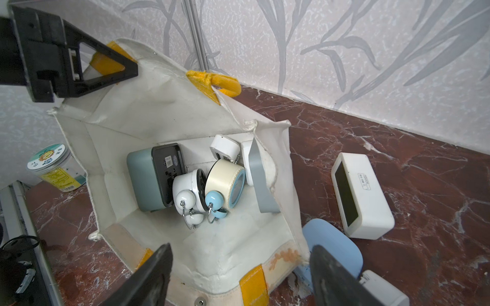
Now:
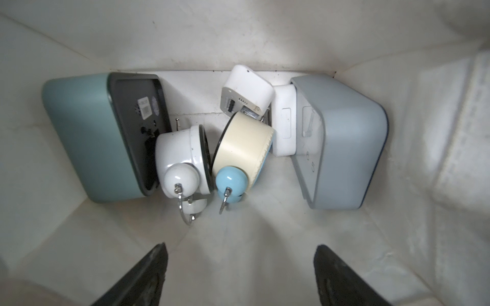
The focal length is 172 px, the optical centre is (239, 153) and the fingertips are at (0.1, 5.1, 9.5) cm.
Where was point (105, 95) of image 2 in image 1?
[150, 157]
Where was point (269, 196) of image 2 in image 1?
[246, 213]
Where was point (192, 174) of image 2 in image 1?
[191, 195]
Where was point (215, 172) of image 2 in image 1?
[205, 195]
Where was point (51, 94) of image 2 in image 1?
[129, 158]
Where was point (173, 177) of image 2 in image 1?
[180, 197]
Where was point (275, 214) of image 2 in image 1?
[248, 224]
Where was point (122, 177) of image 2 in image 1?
[155, 196]
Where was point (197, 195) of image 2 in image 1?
[196, 210]
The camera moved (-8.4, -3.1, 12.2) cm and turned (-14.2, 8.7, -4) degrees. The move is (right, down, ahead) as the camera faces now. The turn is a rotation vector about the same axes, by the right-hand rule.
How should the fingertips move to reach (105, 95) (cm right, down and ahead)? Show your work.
In image 1: (150, 157)
Lens distortion: small
Corrected for the turn = (150, 157) rotated by (14.2, -8.7, 4) degrees = (112, 104)
Parallax in y = 104 - 95 = 9 px, too small to triangulate
Depth by eye ≈ 11.6 cm
Right of the camera ≈ -9.0 cm
Down from the camera ≈ -3.7 cm
From the fingertips = (right, down, depth) - fingertips = (-9.0, -3.7, 11.6) - (0.1, 5.1, 9.5) = (-9.1, -8.8, 2.1) cm
Between the fingers? no
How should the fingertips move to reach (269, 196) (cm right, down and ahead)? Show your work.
In image 1: (246, 213)
Lens distortion: small
Corrected for the turn = (246, 213) rotated by (14.2, -8.7, 4) degrees = (217, 168)
Parallax in x = 217 - 269 = -52 px
Pixels from centre = 217 - 239 = -22 px
Depth = (focal length · move right - pixels from centre · move ahead) / parallax = (172 · (-8.4) - (-22) · 12.2) / (-52) = (-1444.8 - (-268.4)) / (-52) = -1176.4 / (-52) = 22.6 cm
Right of the camera ≈ 3.9 cm
Down from the camera ≈ 5.3 cm
From the fingertips = (right, down, depth) - fingertips = (3.9, 5.3, 22.6) - (0.1, 5.1, 9.5) = (3.8, 0.2, 13.1) cm
Between the fingers? no
